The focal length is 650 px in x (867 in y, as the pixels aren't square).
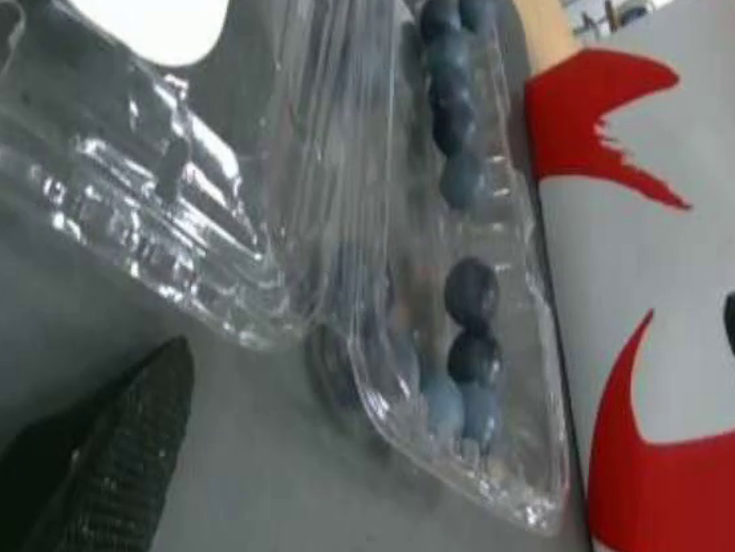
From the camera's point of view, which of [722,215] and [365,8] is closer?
[365,8]

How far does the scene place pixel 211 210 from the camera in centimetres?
13.0

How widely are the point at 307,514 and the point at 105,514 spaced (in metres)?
0.061

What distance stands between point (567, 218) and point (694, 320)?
97 mm

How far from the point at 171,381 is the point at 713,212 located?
12.03 inches

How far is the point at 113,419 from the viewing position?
9.0 cm

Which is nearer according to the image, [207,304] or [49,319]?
[49,319]

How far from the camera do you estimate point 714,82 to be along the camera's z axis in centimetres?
35.8

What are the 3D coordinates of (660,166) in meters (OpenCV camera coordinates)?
(0.165, -0.046, 0.357)

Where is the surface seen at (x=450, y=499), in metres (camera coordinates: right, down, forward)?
(0.026, 0.052, 0.200)

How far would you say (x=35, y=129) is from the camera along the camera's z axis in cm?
10.1

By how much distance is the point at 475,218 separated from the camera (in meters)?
0.259

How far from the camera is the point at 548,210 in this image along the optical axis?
40.4 centimetres

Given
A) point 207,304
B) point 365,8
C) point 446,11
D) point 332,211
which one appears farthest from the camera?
point 446,11

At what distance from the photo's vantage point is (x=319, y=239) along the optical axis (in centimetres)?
16.1

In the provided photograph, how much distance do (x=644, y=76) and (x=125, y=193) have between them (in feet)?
1.172

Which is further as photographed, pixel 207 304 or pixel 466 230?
pixel 466 230

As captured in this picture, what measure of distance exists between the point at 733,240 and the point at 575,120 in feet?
0.411

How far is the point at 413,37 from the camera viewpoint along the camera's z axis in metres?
0.258

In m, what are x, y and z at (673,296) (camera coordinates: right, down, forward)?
(0.158, 0.008, 0.326)

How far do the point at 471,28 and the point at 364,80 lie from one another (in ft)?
0.353

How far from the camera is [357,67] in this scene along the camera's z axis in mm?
202

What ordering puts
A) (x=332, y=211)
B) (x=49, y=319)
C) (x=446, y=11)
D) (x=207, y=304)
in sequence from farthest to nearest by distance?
(x=446, y=11)
(x=332, y=211)
(x=207, y=304)
(x=49, y=319)
